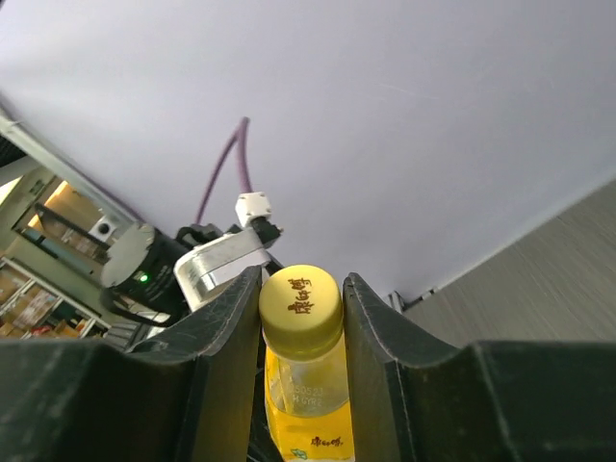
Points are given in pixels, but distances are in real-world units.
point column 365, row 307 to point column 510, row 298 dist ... 67.1 centimetres
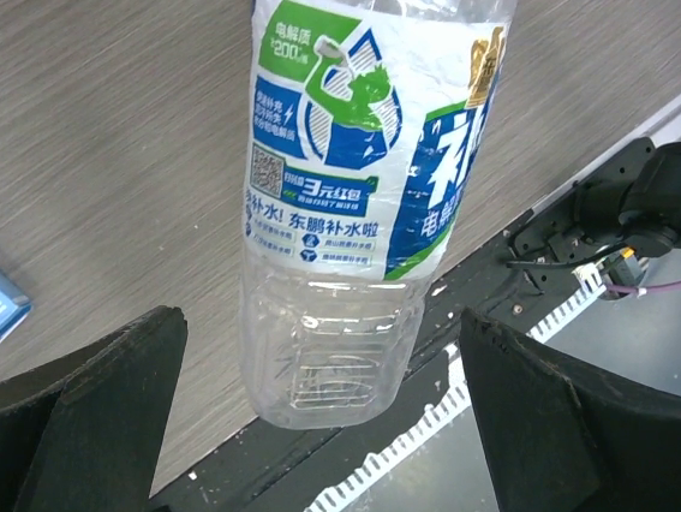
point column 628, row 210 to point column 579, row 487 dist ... 37.8 centimetres
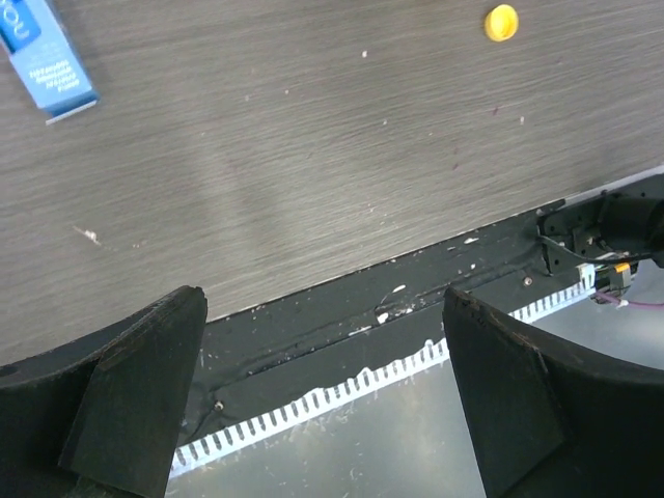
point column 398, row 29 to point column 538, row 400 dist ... 37.2 centimetres
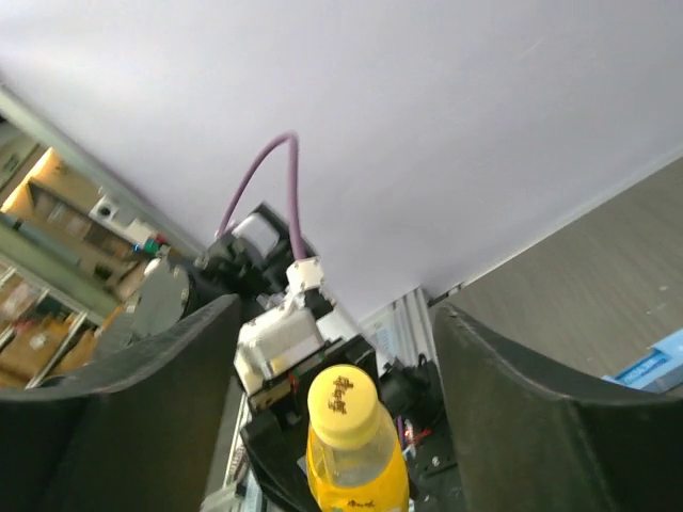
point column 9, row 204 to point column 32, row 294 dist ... 149.5 centimetres
